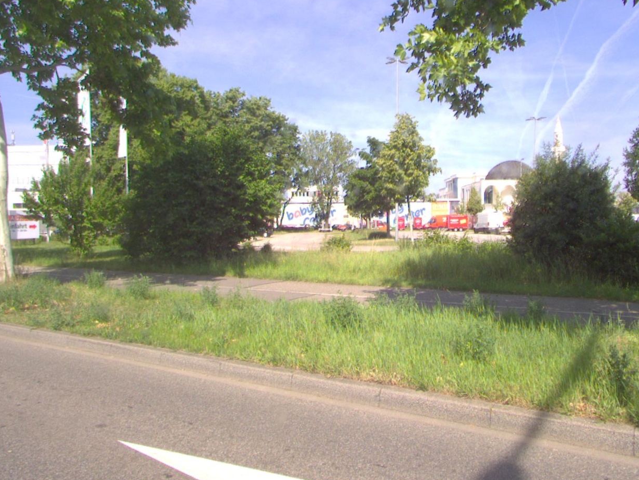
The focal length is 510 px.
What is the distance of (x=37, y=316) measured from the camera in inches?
361

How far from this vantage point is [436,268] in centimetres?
1402

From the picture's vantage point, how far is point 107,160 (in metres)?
59.9

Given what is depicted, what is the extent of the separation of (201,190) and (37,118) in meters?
5.47

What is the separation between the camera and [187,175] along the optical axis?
18202 mm

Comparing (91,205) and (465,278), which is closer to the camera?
(465,278)

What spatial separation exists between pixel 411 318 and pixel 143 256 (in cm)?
1716

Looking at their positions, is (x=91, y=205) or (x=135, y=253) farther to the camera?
(x=91, y=205)

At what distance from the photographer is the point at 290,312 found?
26.4 ft

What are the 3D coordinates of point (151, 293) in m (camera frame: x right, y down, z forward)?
(-3.80, 1.15, 11.98)

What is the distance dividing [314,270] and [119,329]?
28.2 ft

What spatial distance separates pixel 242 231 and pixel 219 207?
1.25 m

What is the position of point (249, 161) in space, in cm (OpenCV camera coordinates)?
(-269, -290, 2003)

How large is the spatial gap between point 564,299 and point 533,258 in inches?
95.2

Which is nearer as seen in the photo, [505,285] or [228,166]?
[505,285]

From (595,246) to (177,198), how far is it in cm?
1377

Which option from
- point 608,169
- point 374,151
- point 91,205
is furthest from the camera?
point 374,151

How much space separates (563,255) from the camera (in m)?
13.2

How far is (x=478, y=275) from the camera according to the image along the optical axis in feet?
42.3

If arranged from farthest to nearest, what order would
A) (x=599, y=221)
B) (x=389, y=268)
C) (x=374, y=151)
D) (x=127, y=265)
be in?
1. (x=374, y=151)
2. (x=127, y=265)
3. (x=389, y=268)
4. (x=599, y=221)

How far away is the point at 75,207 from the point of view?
25.3 meters

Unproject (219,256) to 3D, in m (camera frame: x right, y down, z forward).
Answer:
(-3.79, 0.59, 19.89)

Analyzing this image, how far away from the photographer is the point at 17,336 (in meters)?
8.24
